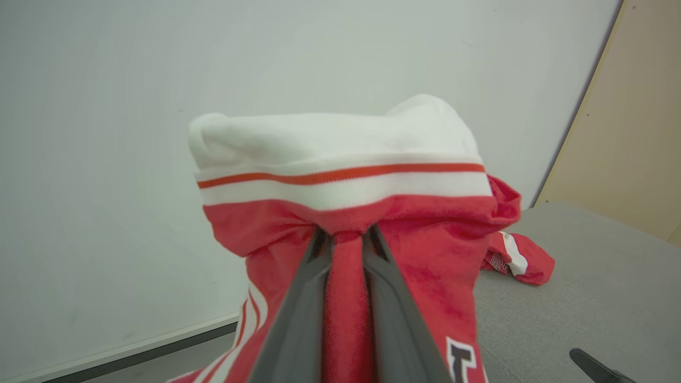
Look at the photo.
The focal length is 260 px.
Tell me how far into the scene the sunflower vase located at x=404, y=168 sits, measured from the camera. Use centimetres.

No sunflower vase in view.

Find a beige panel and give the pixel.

x=627, y=133

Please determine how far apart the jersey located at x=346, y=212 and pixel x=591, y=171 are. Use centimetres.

161.3

